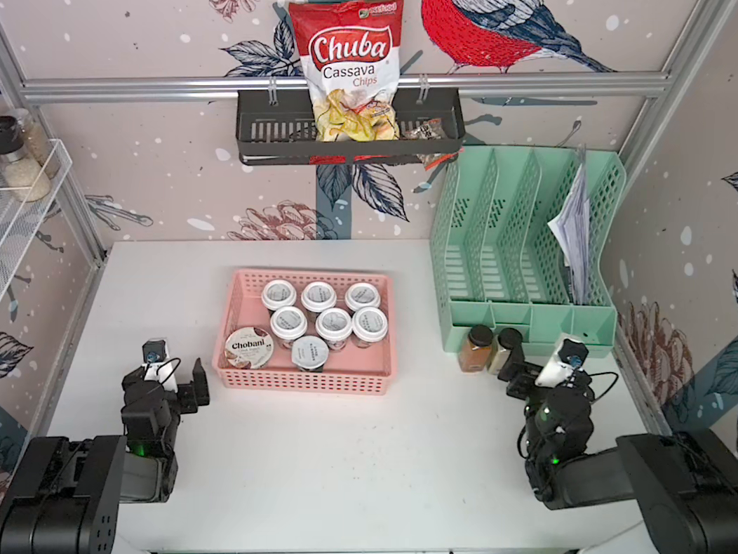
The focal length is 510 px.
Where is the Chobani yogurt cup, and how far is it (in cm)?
(249, 347), 99.4 cm
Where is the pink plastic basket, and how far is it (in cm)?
(287, 330), 99.3 cm
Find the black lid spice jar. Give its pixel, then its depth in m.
(3, 135), 0.796 m
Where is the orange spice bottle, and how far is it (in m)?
(470, 359), 0.977 m
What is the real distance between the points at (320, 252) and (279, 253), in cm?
10.3
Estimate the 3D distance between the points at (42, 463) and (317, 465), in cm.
50.1
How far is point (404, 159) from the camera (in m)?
0.916
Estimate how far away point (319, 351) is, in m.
0.972
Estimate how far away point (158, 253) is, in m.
1.250
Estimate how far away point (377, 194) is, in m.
1.191
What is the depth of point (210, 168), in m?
1.123
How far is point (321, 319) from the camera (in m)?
1.007
